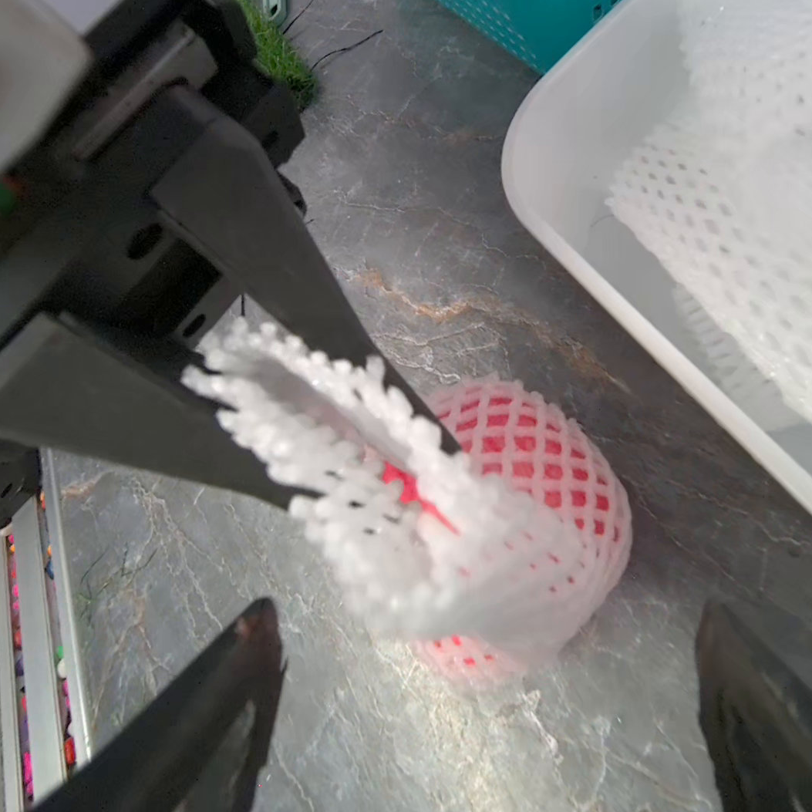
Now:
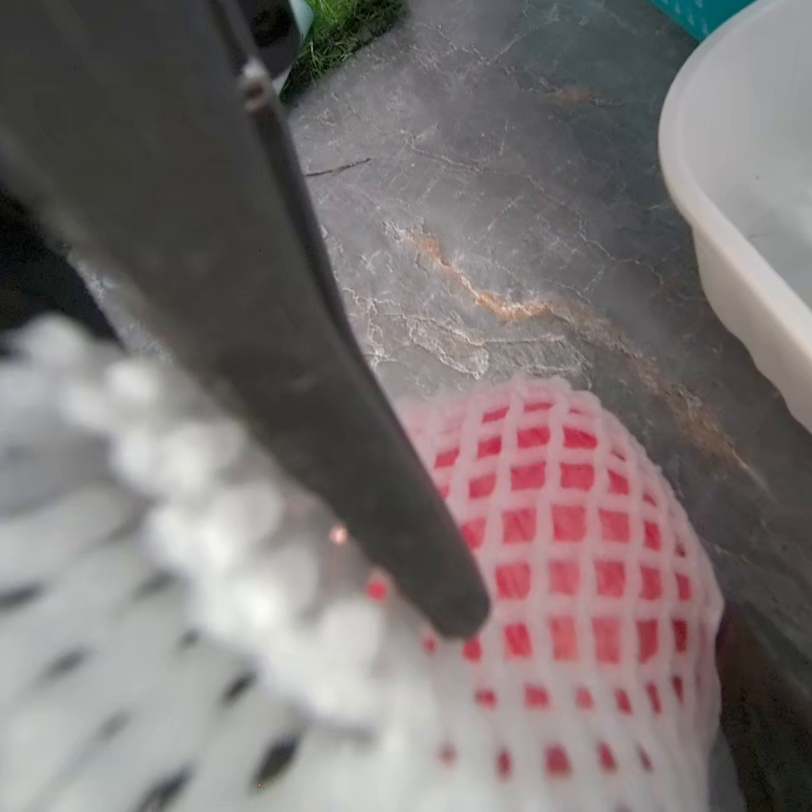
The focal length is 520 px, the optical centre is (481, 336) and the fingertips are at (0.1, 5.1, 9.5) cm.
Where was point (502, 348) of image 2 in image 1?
[441, 343]
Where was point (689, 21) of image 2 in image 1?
[534, 66]
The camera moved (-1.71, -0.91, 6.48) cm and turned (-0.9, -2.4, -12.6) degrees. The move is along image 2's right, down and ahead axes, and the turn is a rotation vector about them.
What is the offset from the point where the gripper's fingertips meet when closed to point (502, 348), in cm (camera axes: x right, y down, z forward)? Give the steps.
Match in image 1: (441, 343)
Lens distortion: small
Without the rotation = (441, 343) rotated by (0.9, 2.4, 12.6) degrees = (463, 328)
Disparity in x = 463 - 502 = -39 px
Pixels from centre = 463 - 481 = -18 px
Depth = (focal length * move right - pixels from centre * move ahead) / disparity = (520 * (-1.71) - (-18) * 6.48) / (-39) = (-889.2 - (-116.64)) / (-39) = -772.56 / (-39) = 19.8 cm
Right of the camera = (x - centre x) * depth / focal length = (502 - 481) * 19.8 / 520 = 0.8 cm
Down from the camera = (y - centre y) * depth / focal length = (348 - 336) * 19.8 / 520 = 0.5 cm
From the fingertips = (right, down, depth) - fingertips = (0.8, 0.5, 19.8) - (0.1, 5.1, 9.5) = (0.7, -4.6, 10.3) cm
Between the fingers? no
